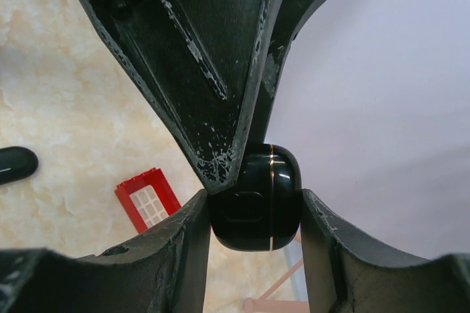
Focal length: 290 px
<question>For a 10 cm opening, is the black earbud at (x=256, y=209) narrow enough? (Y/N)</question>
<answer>Y.</answer>
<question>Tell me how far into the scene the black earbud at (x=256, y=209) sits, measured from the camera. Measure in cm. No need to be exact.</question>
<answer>13 cm.</answer>
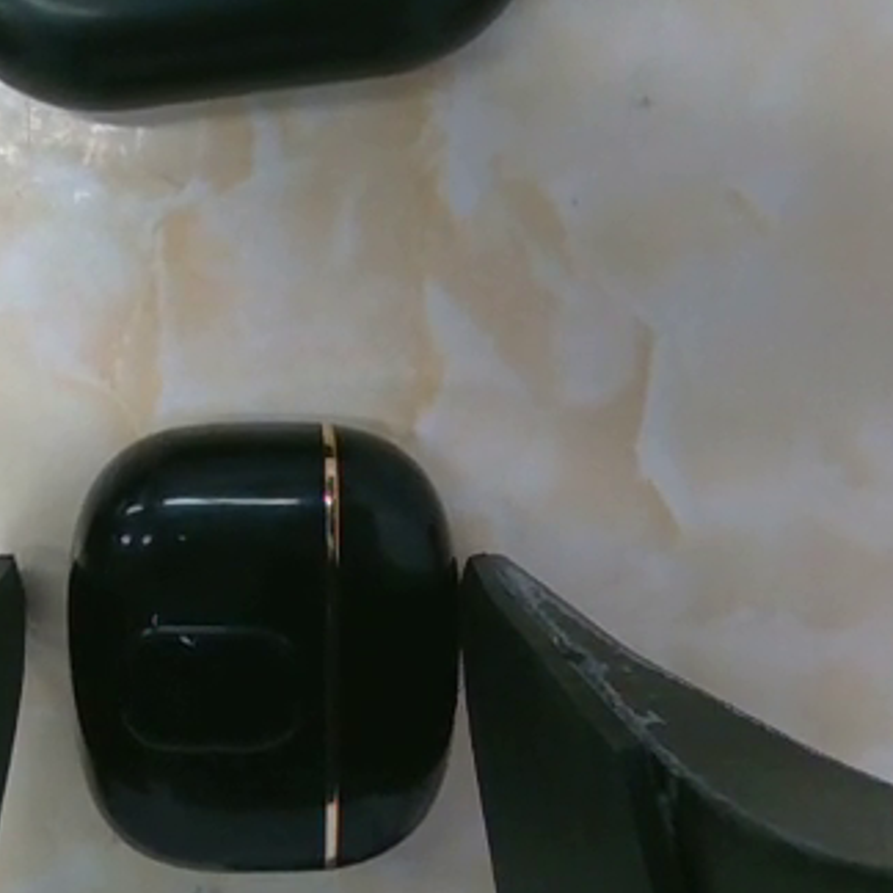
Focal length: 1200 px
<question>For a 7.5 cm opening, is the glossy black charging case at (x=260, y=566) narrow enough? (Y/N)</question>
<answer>Y.</answer>
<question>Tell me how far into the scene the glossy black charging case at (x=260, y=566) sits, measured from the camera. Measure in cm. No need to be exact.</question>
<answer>13 cm.</answer>
